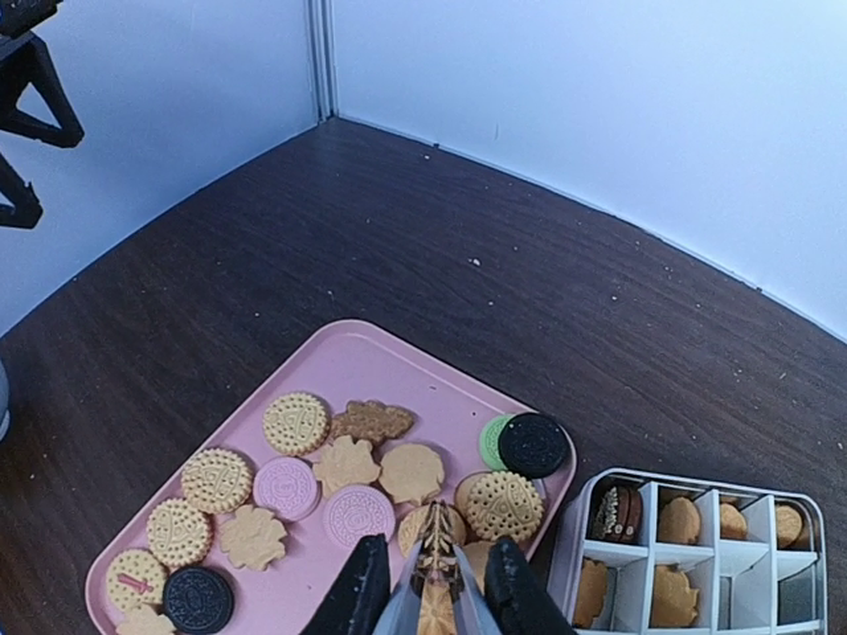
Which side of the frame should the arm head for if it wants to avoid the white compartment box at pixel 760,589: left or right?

left

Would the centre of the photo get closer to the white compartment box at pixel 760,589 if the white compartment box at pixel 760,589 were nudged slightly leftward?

yes

